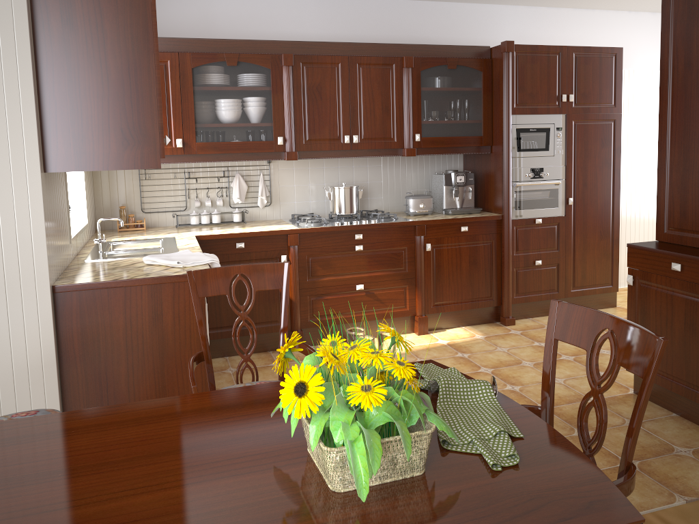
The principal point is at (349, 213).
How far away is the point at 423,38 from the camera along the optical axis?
15.4 ft

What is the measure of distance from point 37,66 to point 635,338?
2.23 metres

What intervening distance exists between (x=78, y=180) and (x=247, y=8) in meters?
1.69

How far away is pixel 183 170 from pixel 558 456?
3605 millimetres

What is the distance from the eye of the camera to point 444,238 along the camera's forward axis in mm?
4272

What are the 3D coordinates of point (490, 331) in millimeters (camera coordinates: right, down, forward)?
(998, 837, 4271)

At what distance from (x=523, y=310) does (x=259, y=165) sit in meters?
2.26

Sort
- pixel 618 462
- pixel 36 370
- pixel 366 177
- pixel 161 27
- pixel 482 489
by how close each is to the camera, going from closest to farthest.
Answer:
pixel 482 489, pixel 36 370, pixel 618 462, pixel 161 27, pixel 366 177

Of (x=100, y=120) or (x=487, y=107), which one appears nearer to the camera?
(x=100, y=120)

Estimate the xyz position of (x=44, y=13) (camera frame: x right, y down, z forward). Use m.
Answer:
(-1.16, -0.76, 2.30)

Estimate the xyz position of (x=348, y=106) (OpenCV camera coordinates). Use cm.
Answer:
(-1, -73, 410)

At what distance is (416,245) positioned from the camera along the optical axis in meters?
4.20

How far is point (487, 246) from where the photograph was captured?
4.38 meters

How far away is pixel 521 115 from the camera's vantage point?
438 cm

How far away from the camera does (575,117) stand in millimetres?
4509

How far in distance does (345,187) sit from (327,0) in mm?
1423

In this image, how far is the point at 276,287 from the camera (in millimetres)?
2021

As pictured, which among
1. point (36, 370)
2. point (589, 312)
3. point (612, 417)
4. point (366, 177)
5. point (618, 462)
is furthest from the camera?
point (366, 177)

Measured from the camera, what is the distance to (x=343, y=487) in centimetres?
99

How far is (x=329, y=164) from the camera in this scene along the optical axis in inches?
180

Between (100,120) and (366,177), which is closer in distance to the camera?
(100,120)

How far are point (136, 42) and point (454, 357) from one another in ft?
8.44
